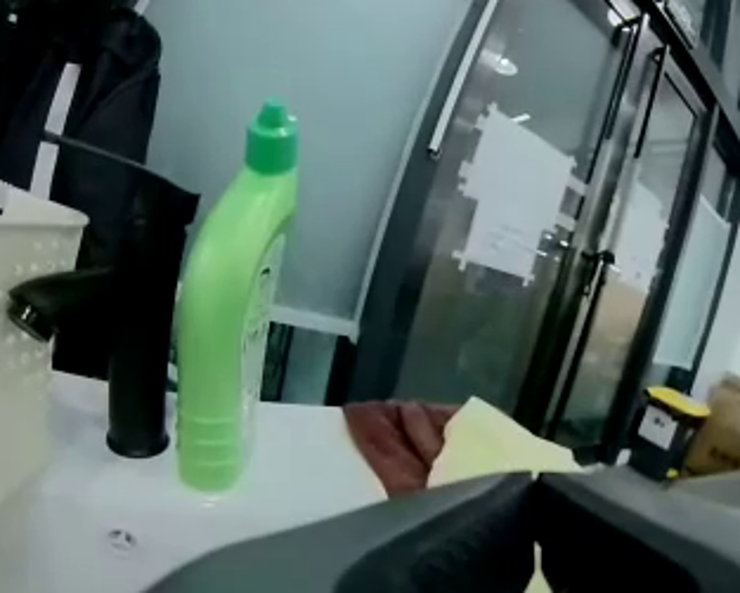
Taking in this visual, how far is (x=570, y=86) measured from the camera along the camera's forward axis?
1165 millimetres

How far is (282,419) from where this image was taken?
0.324m

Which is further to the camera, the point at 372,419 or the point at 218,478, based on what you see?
the point at 372,419

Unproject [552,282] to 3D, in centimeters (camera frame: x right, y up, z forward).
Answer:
(75.1, 6.1, 136.6)

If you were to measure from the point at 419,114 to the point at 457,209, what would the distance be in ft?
1.087

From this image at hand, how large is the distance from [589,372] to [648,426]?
0.684 metres

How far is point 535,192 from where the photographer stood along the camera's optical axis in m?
1.232

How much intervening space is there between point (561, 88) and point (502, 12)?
0.402m

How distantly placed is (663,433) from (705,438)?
0.424 m

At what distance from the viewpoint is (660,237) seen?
1.542m

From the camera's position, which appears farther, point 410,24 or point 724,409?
point 724,409

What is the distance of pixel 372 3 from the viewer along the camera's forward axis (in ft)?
3.144

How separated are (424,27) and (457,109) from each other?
1.030ft

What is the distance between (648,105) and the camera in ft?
4.015

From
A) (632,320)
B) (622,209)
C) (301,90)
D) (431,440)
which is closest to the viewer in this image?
(431,440)

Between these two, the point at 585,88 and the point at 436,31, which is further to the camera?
the point at 585,88

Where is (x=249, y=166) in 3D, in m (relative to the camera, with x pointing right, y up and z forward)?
(-0.076, 0.077, 0.224)

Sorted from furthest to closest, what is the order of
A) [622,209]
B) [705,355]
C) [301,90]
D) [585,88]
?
[705,355] > [622,209] > [585,88] > [301,90]

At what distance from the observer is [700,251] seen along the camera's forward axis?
174.2 cm

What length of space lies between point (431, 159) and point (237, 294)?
0.927 metres

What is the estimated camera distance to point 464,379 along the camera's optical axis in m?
1.340

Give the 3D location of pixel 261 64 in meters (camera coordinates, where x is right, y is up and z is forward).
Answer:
(-0.340, 0.614, 0.943)

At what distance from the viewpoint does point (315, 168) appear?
1.057 meters
